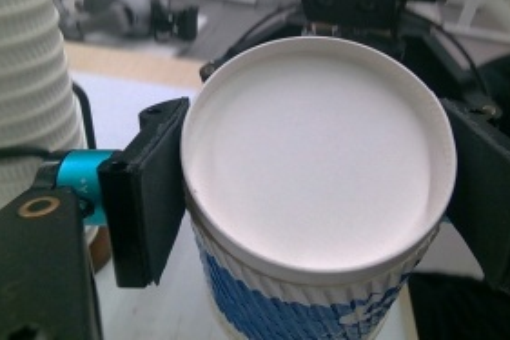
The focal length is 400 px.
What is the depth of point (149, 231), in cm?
7.7
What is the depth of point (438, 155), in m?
0.089
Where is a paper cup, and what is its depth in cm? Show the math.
Location: (320, 159)
Endpoints: (187, 188), (451, 188)
Size in pixels = 451 - 187 = 264 px
Physical size ≈ 5.6 cm
Depth = focal length × physical size / size in pixels = 400 × 5.6 / 264 = 8.5 cm
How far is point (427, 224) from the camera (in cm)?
8.0
